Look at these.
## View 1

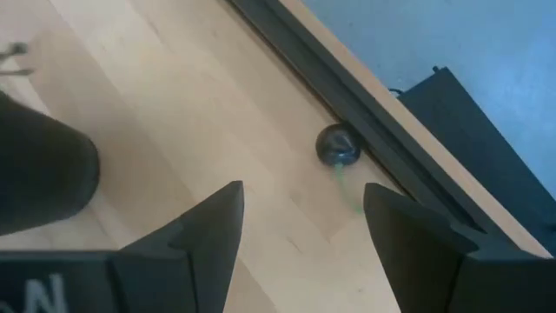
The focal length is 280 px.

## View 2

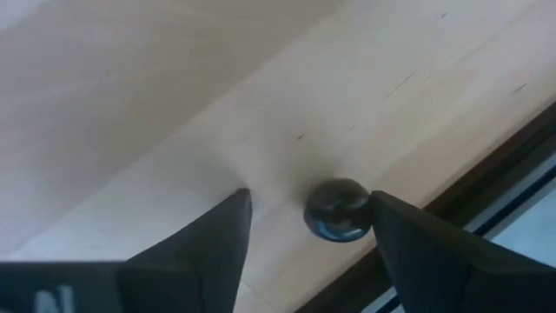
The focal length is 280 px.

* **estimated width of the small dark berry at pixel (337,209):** 0.022 meters
